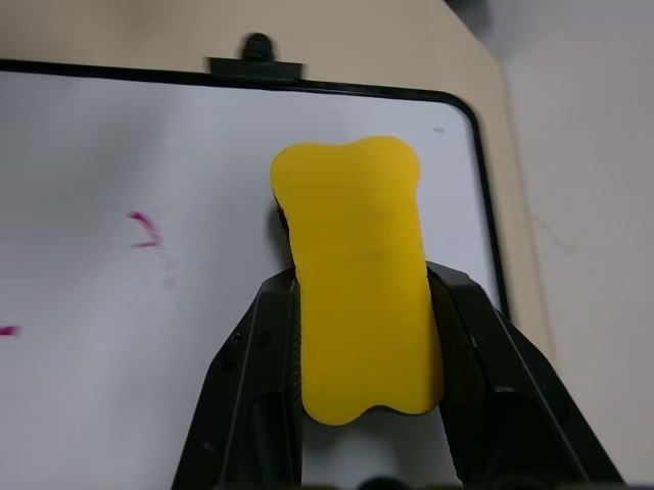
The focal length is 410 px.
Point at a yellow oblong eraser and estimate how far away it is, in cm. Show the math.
Pixel: (345, 196)
Edges: (341, 145), (377, 406)
Apparent span = sqrt((377 - 341)^2 + (406 - 145)^2) = 263 px
Actual span ≈ 6.2 cm
Distance = focal length * actual span / apparent span = 410 * 6.2 / 263 = 9.7 cm
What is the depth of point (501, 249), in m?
0.125
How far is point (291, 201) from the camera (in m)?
0.098
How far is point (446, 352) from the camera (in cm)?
8.2
